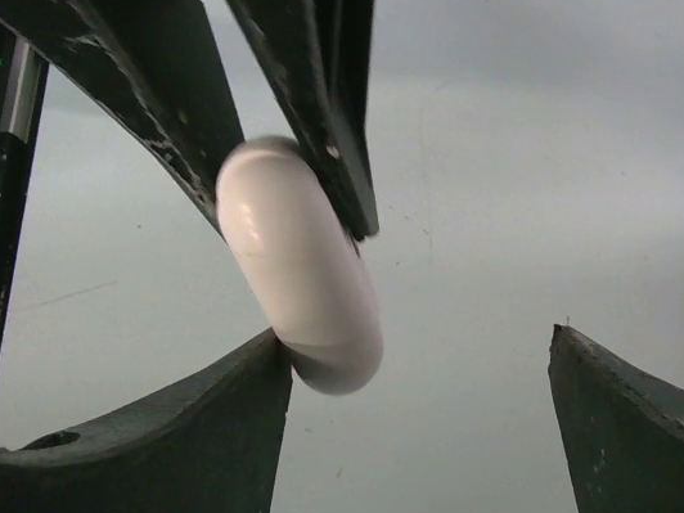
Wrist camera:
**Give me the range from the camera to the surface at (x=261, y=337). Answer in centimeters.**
Approx. 13.5 centimeters.

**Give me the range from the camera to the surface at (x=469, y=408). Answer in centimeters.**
Approx. 40.5 centimeters.

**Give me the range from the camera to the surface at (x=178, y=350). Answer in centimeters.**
Approx. 42.3 centimeters.

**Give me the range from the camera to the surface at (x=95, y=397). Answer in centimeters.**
Approx. 41.5 centimeters.

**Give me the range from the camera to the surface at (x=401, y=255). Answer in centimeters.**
Approx. 43.7 centimeters.

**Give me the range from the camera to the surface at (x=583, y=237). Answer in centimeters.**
Approx. 43.8 centimeters.

